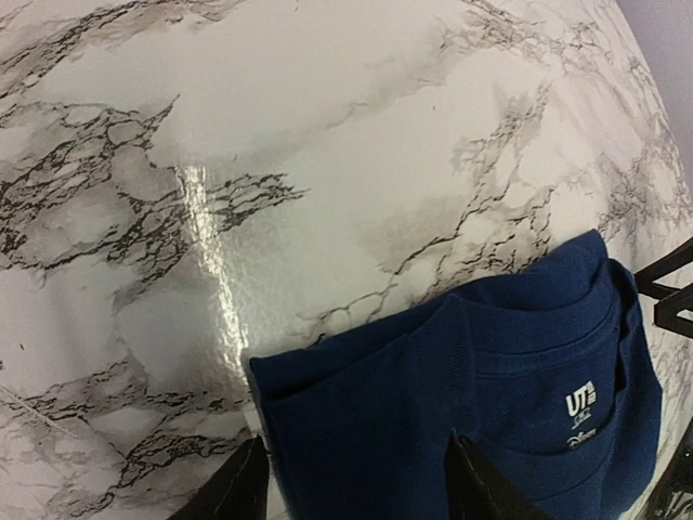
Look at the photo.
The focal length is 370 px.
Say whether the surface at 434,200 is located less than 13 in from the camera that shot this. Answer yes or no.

yes

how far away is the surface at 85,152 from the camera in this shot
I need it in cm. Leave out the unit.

9.5

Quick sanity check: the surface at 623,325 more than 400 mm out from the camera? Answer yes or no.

no

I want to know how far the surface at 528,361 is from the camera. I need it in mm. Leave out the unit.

134

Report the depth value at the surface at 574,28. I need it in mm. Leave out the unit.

245

